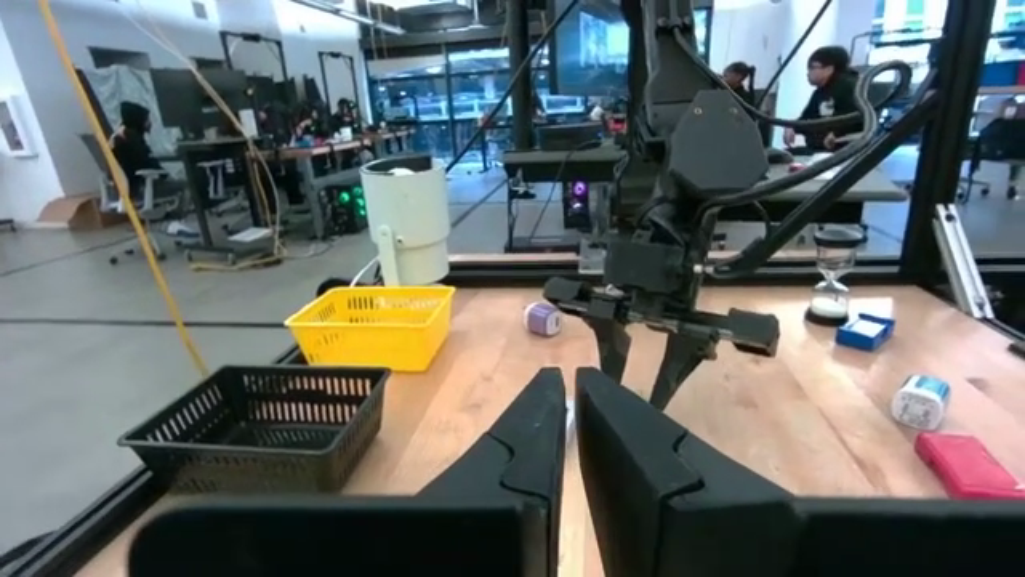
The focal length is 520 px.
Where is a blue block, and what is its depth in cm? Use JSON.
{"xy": [862, 335], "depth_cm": 50.7}
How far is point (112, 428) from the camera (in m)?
1.988
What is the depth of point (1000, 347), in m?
0.501
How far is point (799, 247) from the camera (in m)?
0.758
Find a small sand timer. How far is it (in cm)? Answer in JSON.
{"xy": [838, 241], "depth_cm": 54.4}
